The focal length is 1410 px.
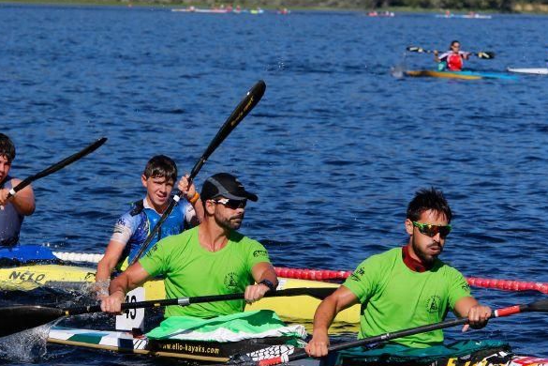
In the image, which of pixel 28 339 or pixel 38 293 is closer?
pixel 28 339

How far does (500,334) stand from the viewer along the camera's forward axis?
50.3ft

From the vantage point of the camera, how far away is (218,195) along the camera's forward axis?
40.3 ft

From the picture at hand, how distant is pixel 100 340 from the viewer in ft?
45.0

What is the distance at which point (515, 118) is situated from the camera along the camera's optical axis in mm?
40442

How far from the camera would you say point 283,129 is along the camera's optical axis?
1439 inches

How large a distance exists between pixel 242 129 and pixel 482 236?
15.3 meters

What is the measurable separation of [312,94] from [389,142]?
1418 cm

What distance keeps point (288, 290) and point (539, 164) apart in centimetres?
1831

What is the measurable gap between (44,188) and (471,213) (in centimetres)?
781

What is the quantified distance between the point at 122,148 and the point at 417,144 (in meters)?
7.23

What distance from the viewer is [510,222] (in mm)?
22669

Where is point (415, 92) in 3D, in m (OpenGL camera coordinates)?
(4.90, 3.13, -49.03)

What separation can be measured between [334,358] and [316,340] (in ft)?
3.62

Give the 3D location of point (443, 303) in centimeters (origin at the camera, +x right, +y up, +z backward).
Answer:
(145, -103, -1212)

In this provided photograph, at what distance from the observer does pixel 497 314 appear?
11.9 meters

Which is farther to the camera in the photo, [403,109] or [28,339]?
[403,109]

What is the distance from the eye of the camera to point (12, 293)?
16.5 m

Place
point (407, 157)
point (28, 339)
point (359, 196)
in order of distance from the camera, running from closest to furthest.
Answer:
point (28, 339), point (359, 196), point (407, 157)

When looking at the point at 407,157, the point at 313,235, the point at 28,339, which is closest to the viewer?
the point at 28,339

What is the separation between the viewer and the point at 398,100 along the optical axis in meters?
45.6

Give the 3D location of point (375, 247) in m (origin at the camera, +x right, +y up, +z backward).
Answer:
(1.49, -0.94, -20.75)

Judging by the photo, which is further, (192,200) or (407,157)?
(407,157)
